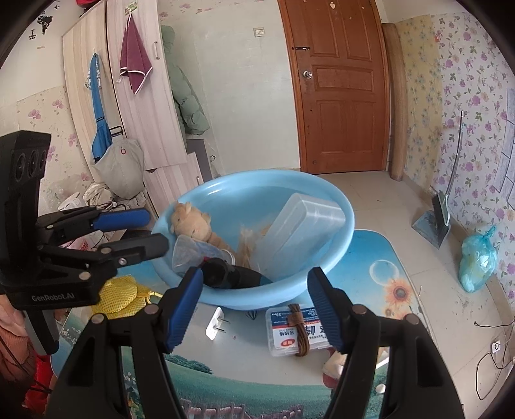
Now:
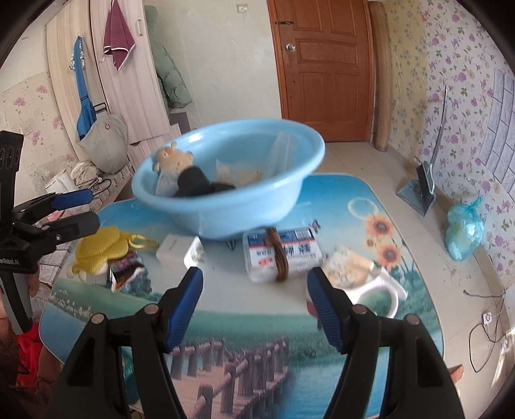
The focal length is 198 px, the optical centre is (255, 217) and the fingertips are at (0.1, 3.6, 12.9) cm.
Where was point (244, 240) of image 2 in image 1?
[267, 317]
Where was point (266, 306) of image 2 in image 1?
[284, 378]
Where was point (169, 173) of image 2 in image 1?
[185, 240]
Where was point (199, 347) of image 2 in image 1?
[220, 409]
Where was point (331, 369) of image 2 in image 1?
out of view
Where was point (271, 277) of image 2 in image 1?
[292, 354]
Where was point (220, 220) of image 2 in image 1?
[242, 294]
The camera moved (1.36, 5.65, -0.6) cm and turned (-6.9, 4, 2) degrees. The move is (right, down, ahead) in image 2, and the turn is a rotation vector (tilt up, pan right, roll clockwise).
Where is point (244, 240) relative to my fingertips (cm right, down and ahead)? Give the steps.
In image 1: (267, 317)
Lens distortion: too large to triangulate
Estimated depth ≈ 20.1 cm
Right of the camera = (x - centre x) · depth / focal length = (244 - 255) · 20.1 / 198 = -1.1 cm
Down from the camera = (y - centre y) · depth / focal length = (240 - 217) · 20.1 / 198 = 2.3 cm
From the fingertips = (right, down, depth) - fingertips = (-1.1, 2.3, 20.1) - (0.1, 3.6, 12.9) = (-1.2, -1.3, 7.2) cm
Would the fingertips close on that exact spot? no
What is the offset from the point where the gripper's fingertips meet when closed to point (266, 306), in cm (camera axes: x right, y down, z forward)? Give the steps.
In image 1: (284, 378)
Lens distortion: too large to triangulate
Estimated depth ≈ 17.5 cm
Right of the camera ≈ 1.0 cm
Down from the camera ≈ 8.5 cm
From the fingertips = (right, down, depth) - fingertips = (1.0, 8.5, 17.5) - (0.1, 3.6, 12.9) = (0.9, 4.9, 4.6) cm
Would the fingertips close on that exact spot? no
